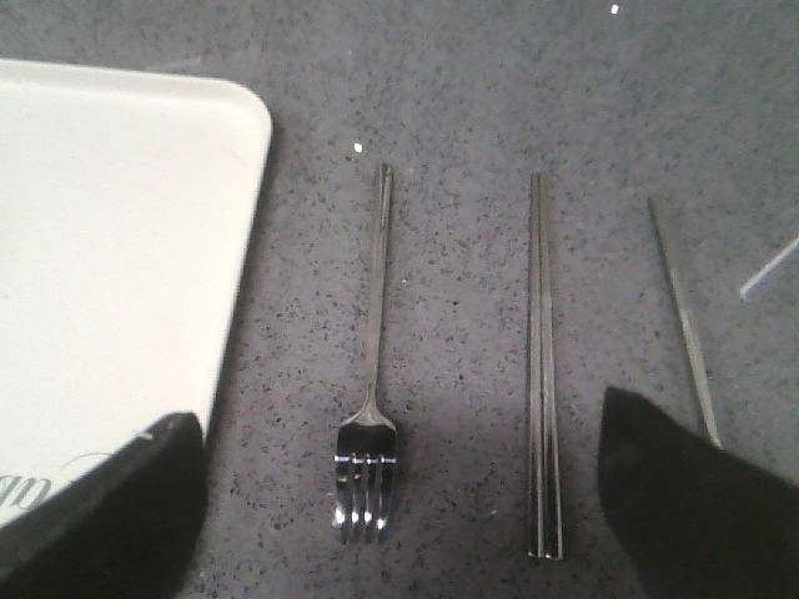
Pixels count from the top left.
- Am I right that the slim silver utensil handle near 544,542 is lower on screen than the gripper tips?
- Yes.
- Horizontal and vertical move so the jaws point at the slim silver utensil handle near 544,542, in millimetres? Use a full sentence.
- The end effector points straight at the slim silver utensil handle near 544,542 after shifting 55 mm right and 109 mm down.
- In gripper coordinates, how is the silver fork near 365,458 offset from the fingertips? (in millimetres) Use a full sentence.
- In the end effector's own frame, reaching the silver fork near 365,458 takes a move of 16 mm left, 81 mm down and 109 mm forward.
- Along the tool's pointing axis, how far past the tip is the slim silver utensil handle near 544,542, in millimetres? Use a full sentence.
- The fingertips would draw even with the slim silver utensil handle near 544,542 after a forward move of 95 mm.
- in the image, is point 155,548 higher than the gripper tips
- No.
